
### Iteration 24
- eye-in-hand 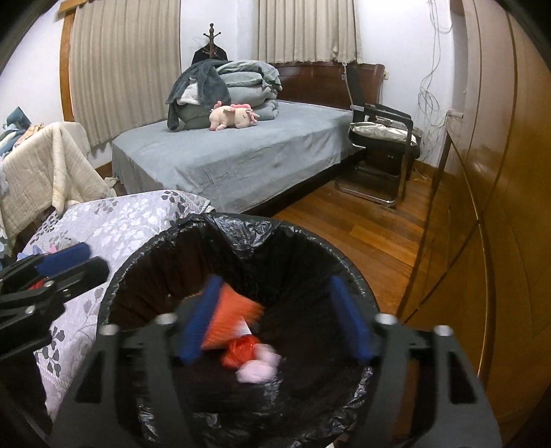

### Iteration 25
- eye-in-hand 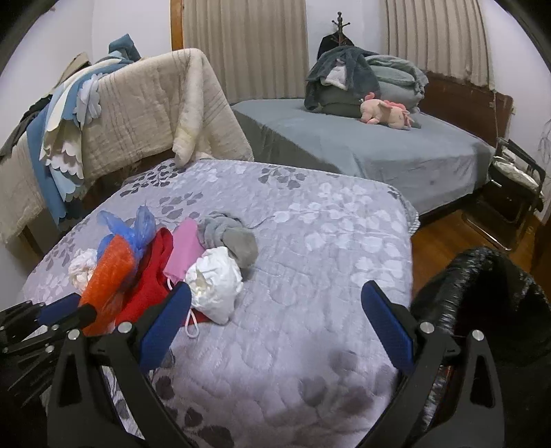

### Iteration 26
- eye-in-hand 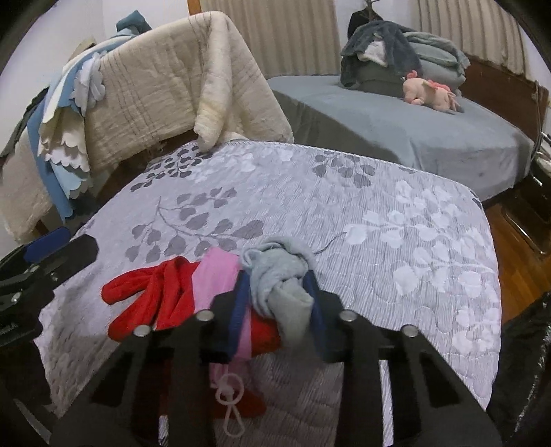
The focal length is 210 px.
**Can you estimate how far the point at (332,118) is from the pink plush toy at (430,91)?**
about 0.61 m

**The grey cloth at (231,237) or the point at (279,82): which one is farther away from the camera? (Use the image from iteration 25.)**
the point at (279,82)

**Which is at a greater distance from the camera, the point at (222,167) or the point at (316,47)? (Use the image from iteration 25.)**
the point at (316,47)

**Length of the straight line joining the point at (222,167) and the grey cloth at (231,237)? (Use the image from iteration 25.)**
about 0.26 m

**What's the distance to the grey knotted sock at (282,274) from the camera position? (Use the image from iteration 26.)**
about 0.11 m

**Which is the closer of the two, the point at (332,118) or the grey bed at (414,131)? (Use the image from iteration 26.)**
the grey bed at (414,131)

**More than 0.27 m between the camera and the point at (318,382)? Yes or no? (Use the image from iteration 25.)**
no

